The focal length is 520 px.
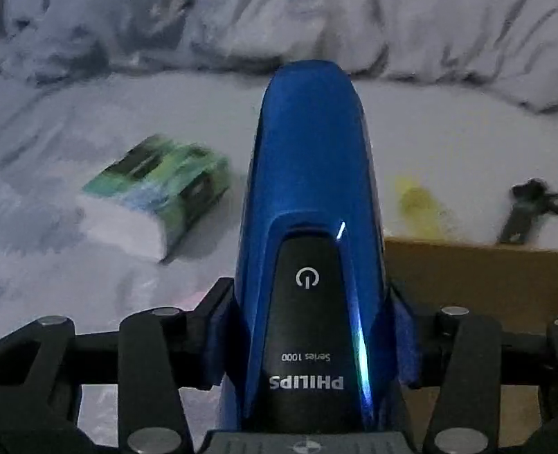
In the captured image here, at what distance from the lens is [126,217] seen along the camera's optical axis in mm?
420

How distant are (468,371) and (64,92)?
71.1 centimetres

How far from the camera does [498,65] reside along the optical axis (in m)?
0.845

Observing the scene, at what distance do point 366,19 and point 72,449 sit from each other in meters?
0.836

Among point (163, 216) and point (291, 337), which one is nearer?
point (291, 337)

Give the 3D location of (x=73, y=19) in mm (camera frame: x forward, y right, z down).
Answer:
(688, -313, -300)

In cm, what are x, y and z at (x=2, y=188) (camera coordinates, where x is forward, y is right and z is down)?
(47.9, -28.6, -3.3)

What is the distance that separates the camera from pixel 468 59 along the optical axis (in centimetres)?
84.3

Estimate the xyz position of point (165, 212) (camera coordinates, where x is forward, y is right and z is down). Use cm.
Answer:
(41.7, -9.3, -1.1)

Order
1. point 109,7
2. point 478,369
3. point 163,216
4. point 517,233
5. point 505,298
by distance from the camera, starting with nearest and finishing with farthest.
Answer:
point 478,369 < point 505,298 < point 163,216 < point 517,233 < point 109,7

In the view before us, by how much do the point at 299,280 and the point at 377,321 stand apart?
2.0cm

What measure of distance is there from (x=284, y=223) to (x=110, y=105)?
0.598 metres

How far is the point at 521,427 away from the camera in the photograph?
0.315 metres

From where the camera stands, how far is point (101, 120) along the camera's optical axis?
0.621 m

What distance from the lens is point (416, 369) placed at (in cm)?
9.6

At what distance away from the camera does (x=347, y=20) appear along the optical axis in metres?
0.775

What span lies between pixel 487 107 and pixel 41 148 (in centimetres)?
67.6

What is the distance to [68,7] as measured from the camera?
27.34 inches

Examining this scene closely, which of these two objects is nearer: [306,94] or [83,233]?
[306,94]

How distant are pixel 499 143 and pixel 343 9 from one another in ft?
1.069

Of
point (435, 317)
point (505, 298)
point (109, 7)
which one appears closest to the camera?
point (435, 317)

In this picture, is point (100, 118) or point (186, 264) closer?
point (186, 264)

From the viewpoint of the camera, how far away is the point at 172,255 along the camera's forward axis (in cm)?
44.2
